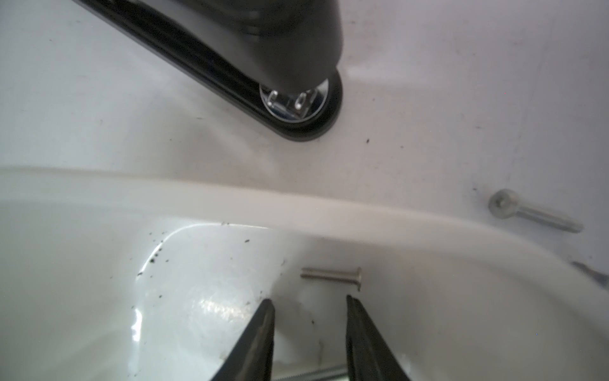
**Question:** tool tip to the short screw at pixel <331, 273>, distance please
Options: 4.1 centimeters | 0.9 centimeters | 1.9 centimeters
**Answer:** 1.9 centimeters

